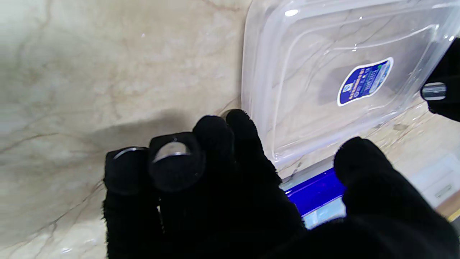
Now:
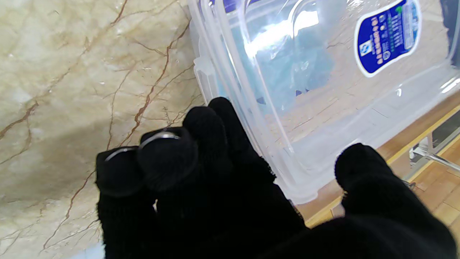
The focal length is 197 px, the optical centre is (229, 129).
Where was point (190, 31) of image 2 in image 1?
hidden
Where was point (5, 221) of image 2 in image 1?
out of view
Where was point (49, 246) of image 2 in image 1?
out of view
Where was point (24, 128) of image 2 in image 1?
out of view
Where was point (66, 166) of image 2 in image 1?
out of view
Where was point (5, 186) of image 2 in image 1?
out of view
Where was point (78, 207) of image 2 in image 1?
out of view
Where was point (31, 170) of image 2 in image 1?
out of view
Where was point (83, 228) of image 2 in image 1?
out of view
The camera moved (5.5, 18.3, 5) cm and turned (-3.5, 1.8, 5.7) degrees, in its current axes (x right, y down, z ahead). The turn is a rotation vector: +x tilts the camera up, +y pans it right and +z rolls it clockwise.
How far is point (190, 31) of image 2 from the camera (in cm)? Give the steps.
Match in image 1: hidden, so can't triangulate
Depth by eye: about 20.0 cm
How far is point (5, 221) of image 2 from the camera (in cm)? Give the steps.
Match in image 1: out of view, so can't triangulate
Depth by eye: about 23.0 cm
